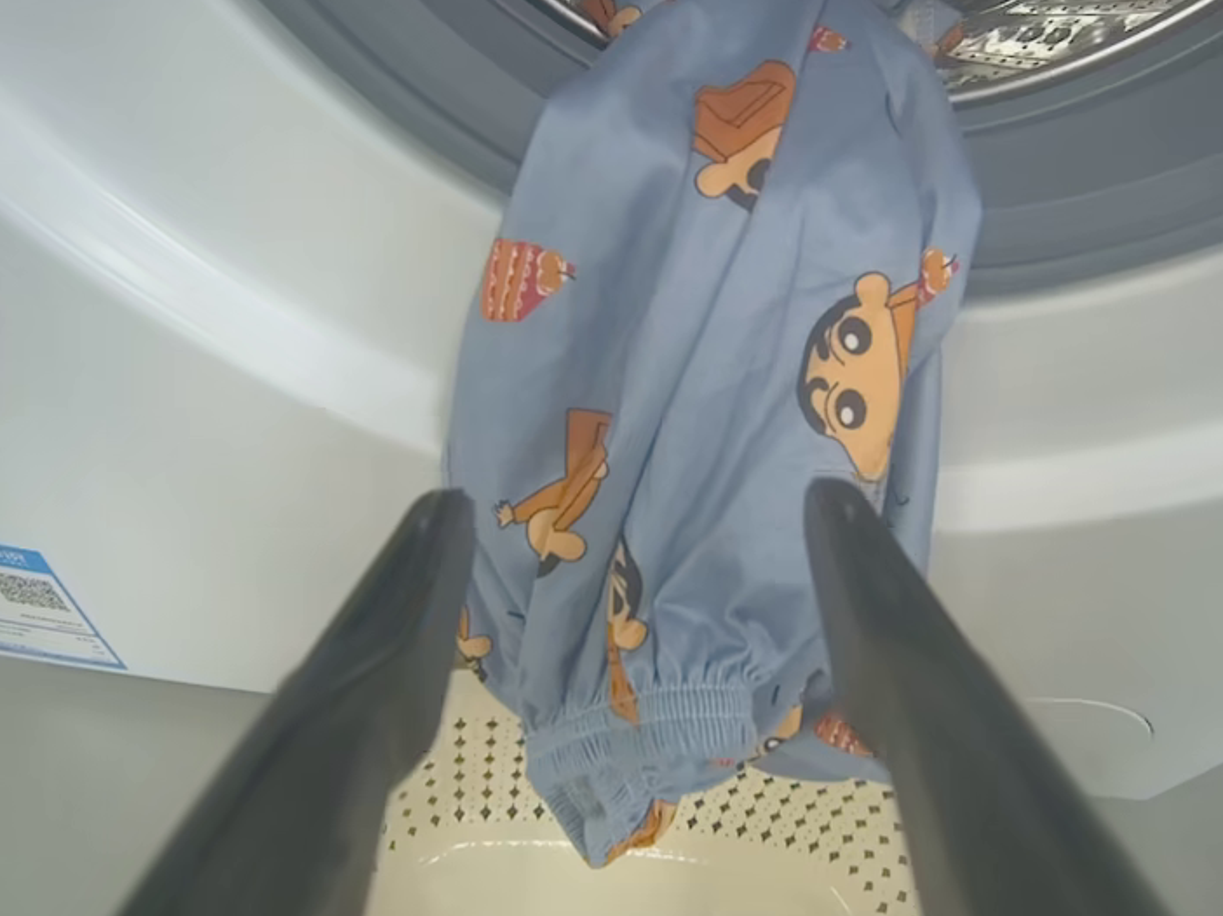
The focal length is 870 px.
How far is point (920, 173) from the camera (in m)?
0.205
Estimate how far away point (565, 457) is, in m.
0.206
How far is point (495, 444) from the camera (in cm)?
20.8
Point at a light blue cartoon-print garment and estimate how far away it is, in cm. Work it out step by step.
Position in the image: (722, 289)
Edge pixels: (465, 335), (938, 410)
Size in the image = √((938 − 465)² + (410 − 335)²) = 479 px
Real size ≈ 11.6 cm
Depth = focal length × real size ÷ size in the image = 870 × 11.6 ÷ 479 = 21.1 cm
